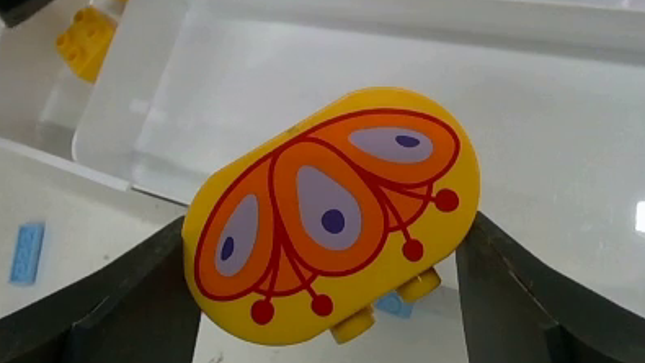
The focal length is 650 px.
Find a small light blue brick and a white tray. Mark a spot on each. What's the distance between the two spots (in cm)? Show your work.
Small light blue brick: pixel (30, 236), depth ≈ 34.6 cm
White tray: pixel (596, 89), depth ≈ 23.7 cm
Offset in the image plane ≈ 27.3 cm
Depth offset = 34.6 − 23.7 = 10.9 cm
Straight-line distance = √(offset in the image plane² + depth offset²) = √(27.3² + 10.9²) = 29.4 cm
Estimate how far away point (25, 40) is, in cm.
35.3
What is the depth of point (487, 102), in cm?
25.4
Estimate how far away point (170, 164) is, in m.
0.316
